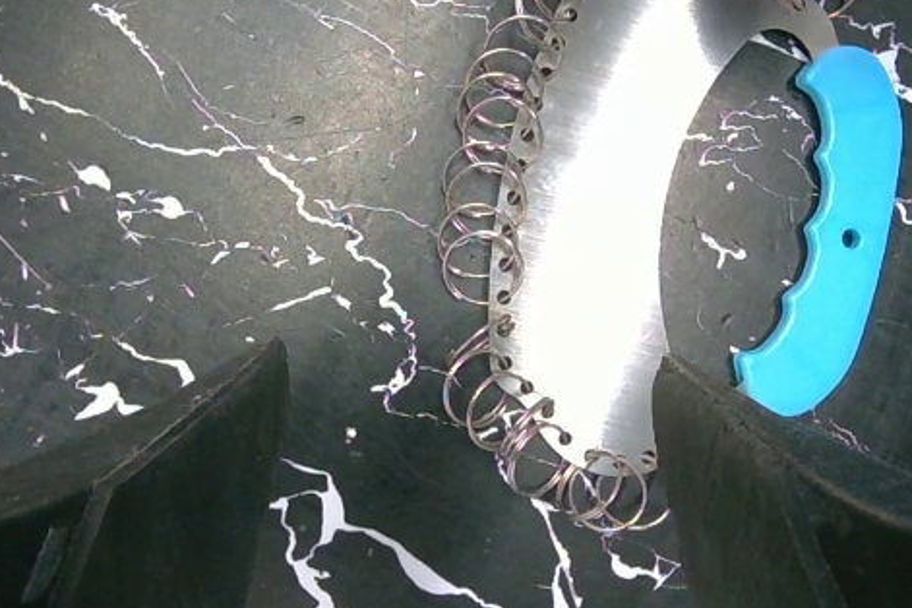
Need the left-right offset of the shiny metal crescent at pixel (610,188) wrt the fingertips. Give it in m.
Right 0.043 meters
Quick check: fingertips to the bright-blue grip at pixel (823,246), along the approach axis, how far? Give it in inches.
About 3.0 inches
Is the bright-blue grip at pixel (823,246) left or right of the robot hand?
Right
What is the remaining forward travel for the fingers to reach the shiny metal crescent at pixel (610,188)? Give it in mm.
About 84 millimeters
